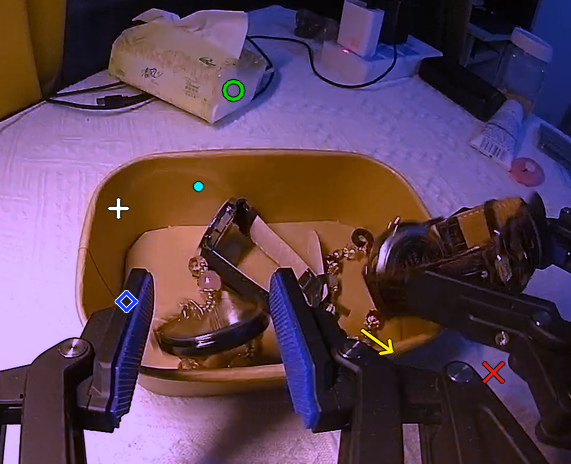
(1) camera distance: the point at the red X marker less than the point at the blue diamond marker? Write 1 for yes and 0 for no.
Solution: 0
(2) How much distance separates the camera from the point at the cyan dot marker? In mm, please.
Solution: 197mm
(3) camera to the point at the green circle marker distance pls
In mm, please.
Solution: 280mm
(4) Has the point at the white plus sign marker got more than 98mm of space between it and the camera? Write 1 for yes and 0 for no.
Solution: 1
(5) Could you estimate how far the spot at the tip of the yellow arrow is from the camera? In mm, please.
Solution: 131mm
